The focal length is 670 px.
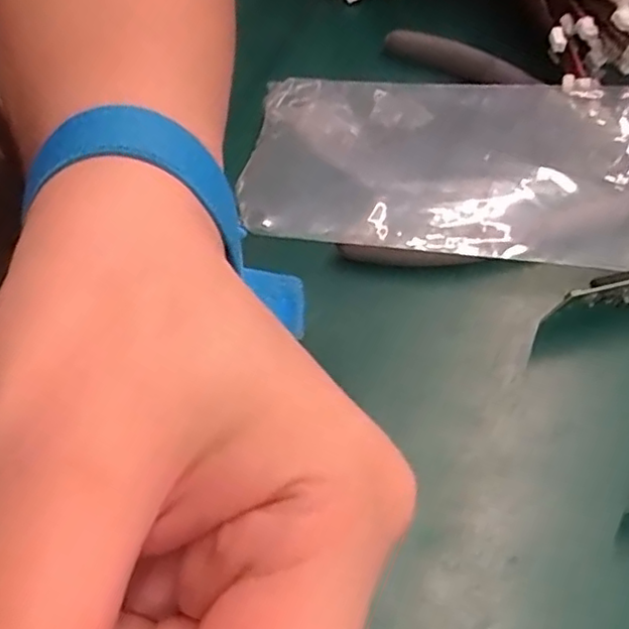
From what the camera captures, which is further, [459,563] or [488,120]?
[488,120]

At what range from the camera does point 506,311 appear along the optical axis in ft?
0.693

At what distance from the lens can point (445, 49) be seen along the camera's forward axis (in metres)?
0.261

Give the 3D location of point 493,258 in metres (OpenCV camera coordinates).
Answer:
(0.057, -0.018, 0.212)

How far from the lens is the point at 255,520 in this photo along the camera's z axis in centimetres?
8.7

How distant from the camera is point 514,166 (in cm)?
22.3

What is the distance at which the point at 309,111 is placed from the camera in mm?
249

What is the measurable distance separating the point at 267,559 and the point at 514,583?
0.356ft

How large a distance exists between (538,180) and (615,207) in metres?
0.027

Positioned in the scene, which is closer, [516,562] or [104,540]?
[104,540]

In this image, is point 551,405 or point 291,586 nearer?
point 291,586

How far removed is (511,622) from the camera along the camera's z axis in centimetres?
16.5

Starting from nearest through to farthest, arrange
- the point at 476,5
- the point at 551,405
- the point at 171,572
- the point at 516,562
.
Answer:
the point at 171,572
the point at 516,562
the point at 551,405
the point at 476,5

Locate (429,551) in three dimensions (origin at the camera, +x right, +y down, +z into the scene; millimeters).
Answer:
(30, 62, 172)

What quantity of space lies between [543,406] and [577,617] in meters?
0.056

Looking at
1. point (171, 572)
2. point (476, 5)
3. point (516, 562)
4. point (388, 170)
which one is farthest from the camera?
point (476, 5)

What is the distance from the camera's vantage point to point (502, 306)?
213 mm

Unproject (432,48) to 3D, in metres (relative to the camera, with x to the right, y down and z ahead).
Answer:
(0.047, -0.104, 0.264)

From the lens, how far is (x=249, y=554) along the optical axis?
0.281 ft

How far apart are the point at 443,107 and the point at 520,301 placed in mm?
79

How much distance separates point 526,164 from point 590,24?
59mm

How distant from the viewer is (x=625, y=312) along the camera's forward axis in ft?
0.688

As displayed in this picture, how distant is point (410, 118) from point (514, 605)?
6.34 inches
